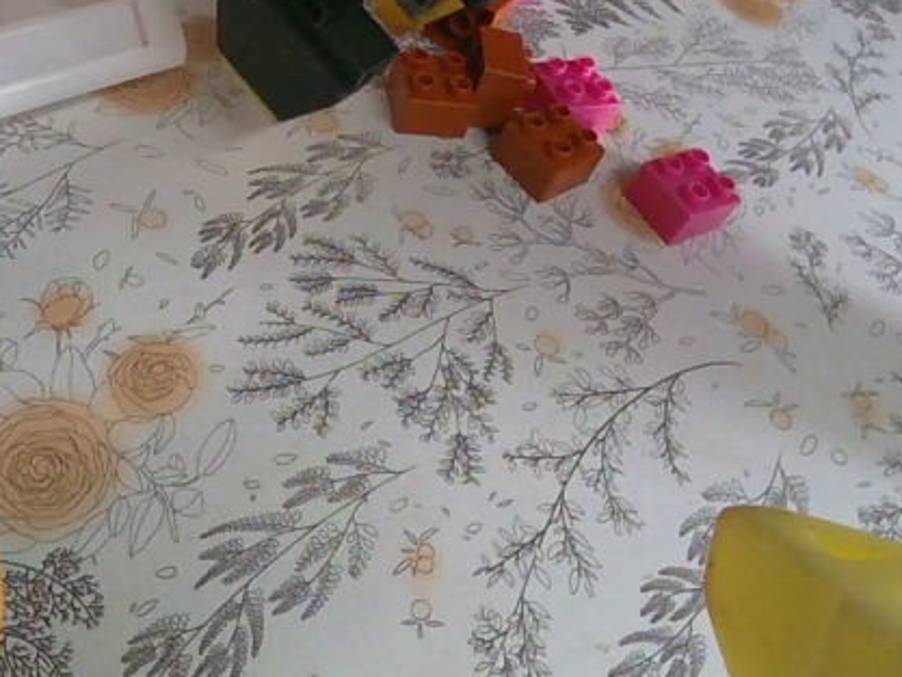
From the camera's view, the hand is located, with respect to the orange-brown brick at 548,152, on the left.
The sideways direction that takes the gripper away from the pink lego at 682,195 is left.
